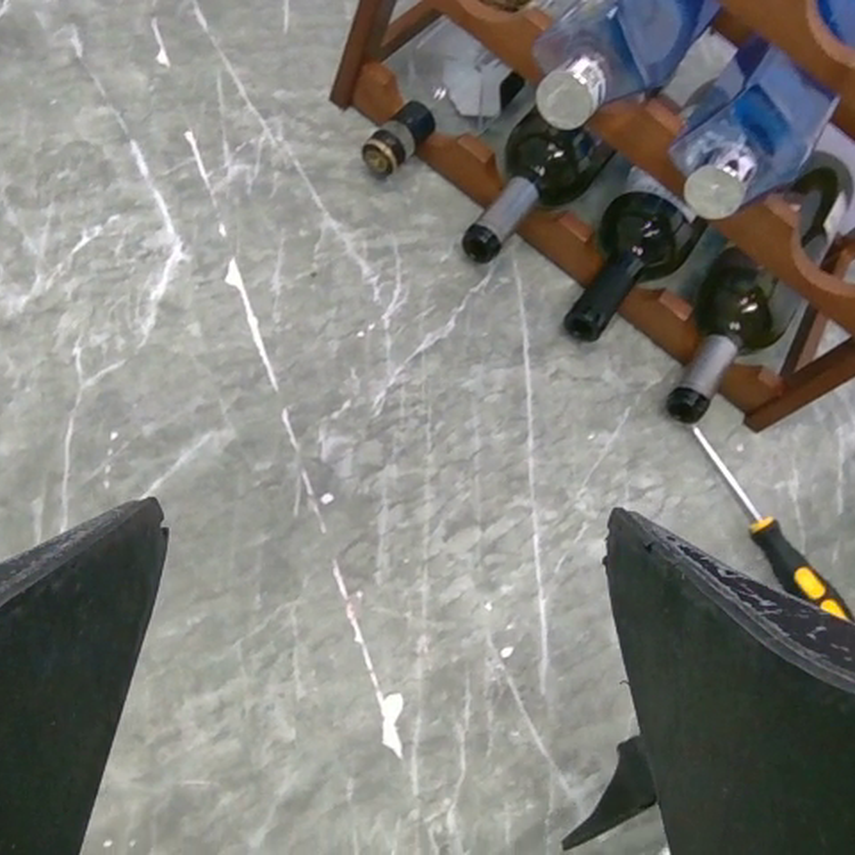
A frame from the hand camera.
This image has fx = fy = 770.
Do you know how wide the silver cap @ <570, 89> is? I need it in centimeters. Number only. 4.1
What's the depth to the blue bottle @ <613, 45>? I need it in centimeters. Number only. 45.2
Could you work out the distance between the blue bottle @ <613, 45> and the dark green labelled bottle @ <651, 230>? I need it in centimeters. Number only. 15.4
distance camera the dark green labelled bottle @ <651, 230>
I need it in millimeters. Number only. 572
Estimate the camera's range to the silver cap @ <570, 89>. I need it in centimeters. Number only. 42.6
